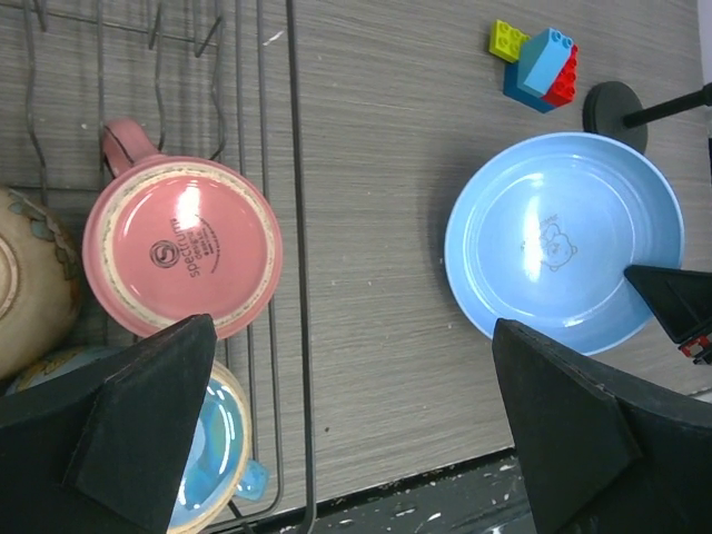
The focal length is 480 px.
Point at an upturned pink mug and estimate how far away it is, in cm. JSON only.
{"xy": [183, 247], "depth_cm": 21.2}
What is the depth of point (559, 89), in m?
0.492
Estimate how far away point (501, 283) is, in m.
0.435
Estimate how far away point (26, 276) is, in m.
0.228
